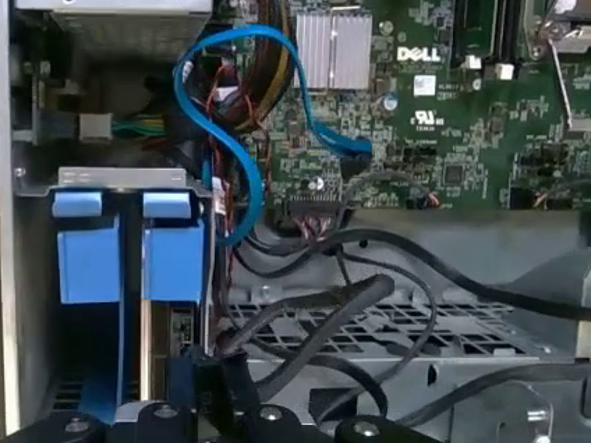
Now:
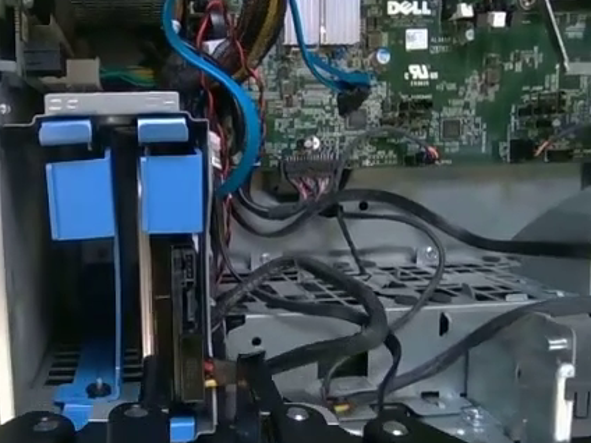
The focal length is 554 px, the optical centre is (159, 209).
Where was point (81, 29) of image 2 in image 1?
[96, 67]
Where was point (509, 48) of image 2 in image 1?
[515, 97]
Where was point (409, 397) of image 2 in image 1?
out of view
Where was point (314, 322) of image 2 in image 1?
[308, 370]
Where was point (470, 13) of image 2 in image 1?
[478, 65]
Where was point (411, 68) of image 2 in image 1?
[418, 114]
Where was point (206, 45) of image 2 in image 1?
[218, 93]
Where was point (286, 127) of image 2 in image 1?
[291, 167]
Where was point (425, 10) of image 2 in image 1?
[435, 57]
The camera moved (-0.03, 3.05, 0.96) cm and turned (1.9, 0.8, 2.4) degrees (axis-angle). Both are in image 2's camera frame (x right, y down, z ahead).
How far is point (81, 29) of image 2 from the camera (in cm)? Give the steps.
Match in image 1: (96, 67)
Lens distortion: small
Corrected for the turn = (96, 67) rotated by (-1.9, -0.8, -2.4) degrees = (83, 89)
Parallax in y = 89 - 29 = 60 px
Pixels from centre = 89 - 209 = -120 px
Depth = (focal length * move down - pixels from centre * move ahead) / parallax = (554 * 3.05 - (-120) * 0.96) / 60 = (1689.7 - (-115.2)) / 60 = 1804.9 / 60 = 30.1 cm
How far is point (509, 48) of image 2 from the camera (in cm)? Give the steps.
Match in image 1: (515, 97)
Lens distortion: small
Corrected for the turn = (515, 97) rotated by (-1.9, -0.8, -2.4) degrees = (497, 103)
Parallax in y = 103 - 48 = 55 px
Pixels from centre = 103 - 209 = -106 px
Depth = (focal length * move down - pixels from centre * move ahead) / parallax = (554 * 3.05 - (-106) * 0.96) / 55 = (1689.7 - (-101.76)) / 55 = 1791.46 / 55 = 32.6 cm
